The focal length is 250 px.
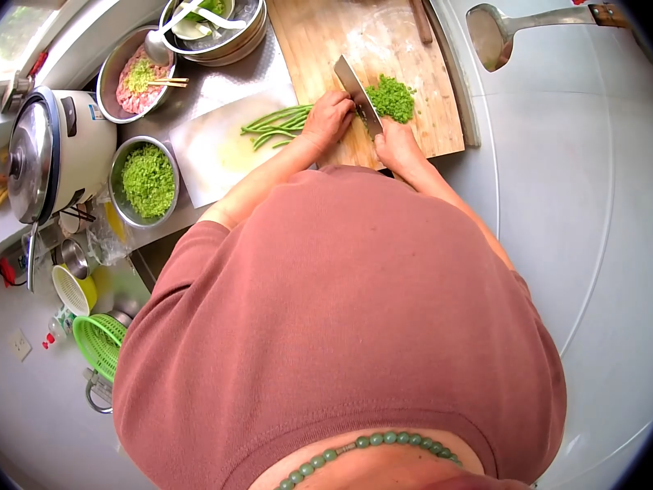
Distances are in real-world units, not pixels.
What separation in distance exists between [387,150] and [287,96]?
0.817 ft

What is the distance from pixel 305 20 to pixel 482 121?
0.433 m

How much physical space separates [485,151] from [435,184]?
265 millimetres

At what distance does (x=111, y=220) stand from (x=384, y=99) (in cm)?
71.2

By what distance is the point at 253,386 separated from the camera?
12.4 cm

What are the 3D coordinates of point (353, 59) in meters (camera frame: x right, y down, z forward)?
(0.059, -0.375, 0.407)

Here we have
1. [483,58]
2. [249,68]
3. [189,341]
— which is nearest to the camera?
[189,341]

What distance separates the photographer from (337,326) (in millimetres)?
150

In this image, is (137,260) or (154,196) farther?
(137,260)

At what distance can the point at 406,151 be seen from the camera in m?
0.347

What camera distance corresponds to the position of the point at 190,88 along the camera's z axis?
0.416m

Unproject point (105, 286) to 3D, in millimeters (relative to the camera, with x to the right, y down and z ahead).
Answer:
(-719, 139, 575)

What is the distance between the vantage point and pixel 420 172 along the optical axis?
13.55 inches

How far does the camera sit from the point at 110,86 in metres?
0.327

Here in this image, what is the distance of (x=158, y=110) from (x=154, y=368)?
567mm

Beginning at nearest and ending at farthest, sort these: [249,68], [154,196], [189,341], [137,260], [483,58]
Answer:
[189,341] < [483,58] < [249,68] < [154,196] < [137,260]

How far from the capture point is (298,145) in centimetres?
40.3

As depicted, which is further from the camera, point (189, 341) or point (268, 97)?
point (268, 97)

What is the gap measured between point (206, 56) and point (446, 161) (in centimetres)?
63.7

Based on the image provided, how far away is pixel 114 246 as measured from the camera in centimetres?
49.7

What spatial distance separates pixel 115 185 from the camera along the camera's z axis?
0.431 meters

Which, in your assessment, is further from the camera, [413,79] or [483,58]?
[413,79]

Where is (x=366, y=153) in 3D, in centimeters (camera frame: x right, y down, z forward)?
(8.3, -18.9, 49.2)
